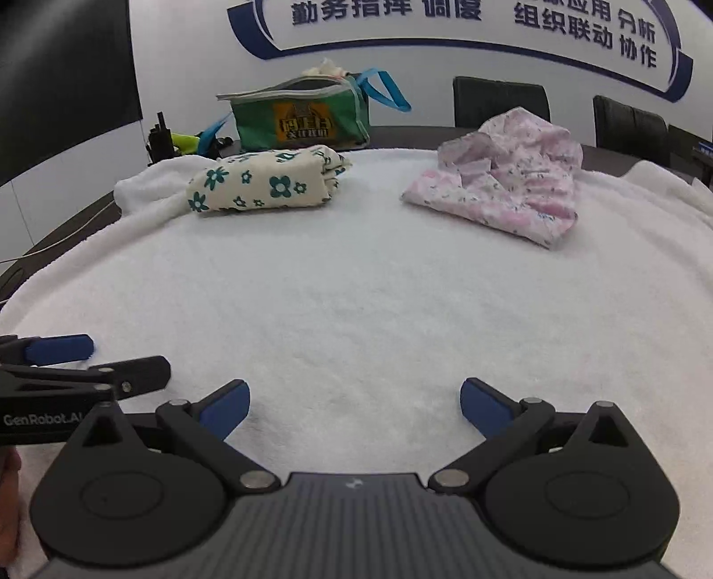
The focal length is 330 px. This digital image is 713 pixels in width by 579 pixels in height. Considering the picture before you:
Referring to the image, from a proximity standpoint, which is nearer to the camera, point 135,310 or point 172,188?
point 135,310

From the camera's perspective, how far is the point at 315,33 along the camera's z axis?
1882 millimetres

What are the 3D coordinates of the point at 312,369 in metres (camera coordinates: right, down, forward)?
(-0.023, 0.035, 0.170)

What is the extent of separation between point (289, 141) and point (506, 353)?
1.963 feet

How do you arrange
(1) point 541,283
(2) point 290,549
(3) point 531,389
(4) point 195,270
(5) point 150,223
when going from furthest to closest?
(5) point 150,223 > (4) point 195,270 > (1) point 541,283 > (3) point 531,389 > (2) point 290,549

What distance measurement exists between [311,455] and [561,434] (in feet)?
0.33

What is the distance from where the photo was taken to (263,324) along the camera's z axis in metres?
0.20

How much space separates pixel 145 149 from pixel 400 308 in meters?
2.71

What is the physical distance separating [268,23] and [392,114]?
4.237ft

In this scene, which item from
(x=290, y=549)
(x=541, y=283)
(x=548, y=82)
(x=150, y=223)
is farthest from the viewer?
(x=548, y=82)

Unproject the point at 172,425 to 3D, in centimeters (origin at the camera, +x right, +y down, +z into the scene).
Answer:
(-4.5, 3.0, 6.9)

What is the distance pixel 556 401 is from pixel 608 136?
5.115ft

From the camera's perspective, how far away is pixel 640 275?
21.0 centimetres

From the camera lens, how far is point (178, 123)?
7.406ft

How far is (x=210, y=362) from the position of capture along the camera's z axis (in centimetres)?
17.8

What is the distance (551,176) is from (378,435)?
34.2cm

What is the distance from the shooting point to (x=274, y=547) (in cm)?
3.9

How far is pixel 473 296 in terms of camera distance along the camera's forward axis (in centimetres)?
20.8

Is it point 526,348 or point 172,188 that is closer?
point 526,348

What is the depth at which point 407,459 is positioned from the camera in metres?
0.13

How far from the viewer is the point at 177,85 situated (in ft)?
6.88

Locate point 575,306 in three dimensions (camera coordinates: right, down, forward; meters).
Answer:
(0.148, 0.002, 0.190)

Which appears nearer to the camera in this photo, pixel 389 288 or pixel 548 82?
pixel 389 288
